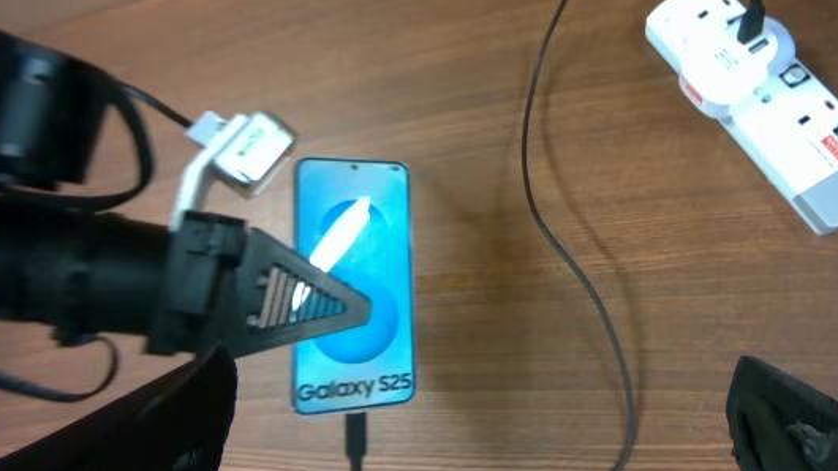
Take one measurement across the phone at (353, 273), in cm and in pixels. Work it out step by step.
Physical size ≈ 14.1 cm
Opposite edges: (353, 160), (353, 408)
Apparent size = 408 − 160 = 248 px
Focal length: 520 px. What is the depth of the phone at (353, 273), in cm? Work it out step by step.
Distance from the camera = focal length × physical size / apparent size = 520 × 14.1 / 248 = 29.6 cm
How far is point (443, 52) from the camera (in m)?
0.481
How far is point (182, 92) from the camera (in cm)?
56.8
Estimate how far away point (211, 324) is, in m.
0.244
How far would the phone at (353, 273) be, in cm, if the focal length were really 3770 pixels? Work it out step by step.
Distance from the camera = focal length × physical size / apparent size = 3770 × 14.1 / 248 = 214.3 cm
